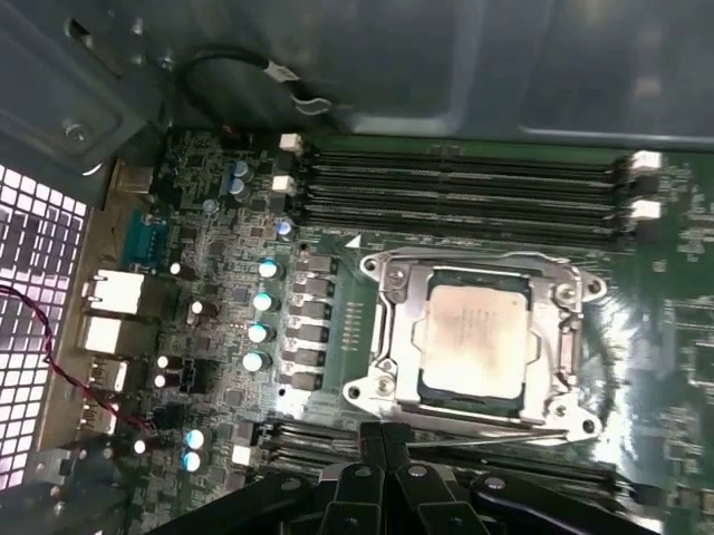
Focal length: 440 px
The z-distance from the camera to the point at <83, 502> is 0.183 m.
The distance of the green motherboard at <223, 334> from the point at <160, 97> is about 0.106 m.
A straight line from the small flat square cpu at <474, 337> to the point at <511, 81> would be 0.100 m long.
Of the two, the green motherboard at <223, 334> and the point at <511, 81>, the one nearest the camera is the point at <511, 81>.
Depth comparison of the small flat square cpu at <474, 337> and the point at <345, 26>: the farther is the small flat square cpu at <474, 337>.
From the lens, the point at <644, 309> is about 0.181 m away.
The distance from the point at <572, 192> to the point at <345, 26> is 0.117 m.
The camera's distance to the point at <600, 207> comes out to 0.188 m.
